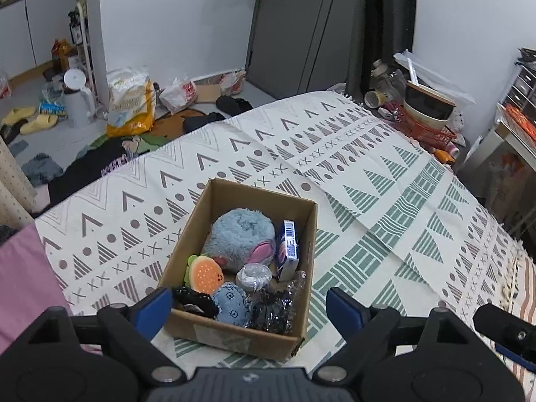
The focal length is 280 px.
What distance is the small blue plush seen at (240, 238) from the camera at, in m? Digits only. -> 0.35
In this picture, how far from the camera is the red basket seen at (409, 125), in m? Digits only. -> 0.68
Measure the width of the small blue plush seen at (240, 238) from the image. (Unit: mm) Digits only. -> 93
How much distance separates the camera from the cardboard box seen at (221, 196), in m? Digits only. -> 0.40
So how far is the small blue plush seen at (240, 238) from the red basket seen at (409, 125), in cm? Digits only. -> 64
